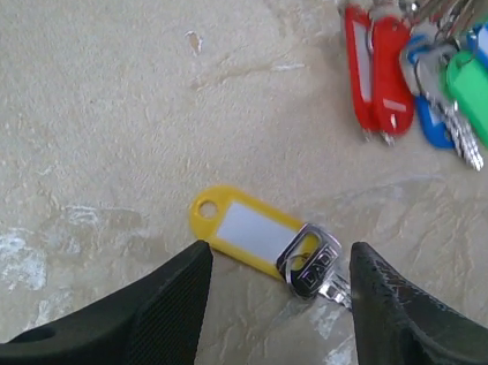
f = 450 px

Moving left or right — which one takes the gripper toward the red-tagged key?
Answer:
right
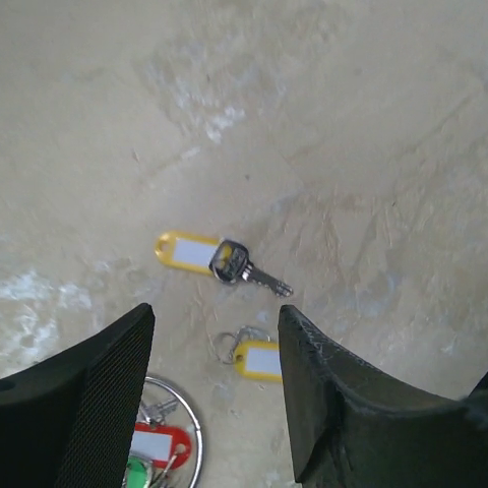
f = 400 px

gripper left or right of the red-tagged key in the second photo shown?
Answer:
right
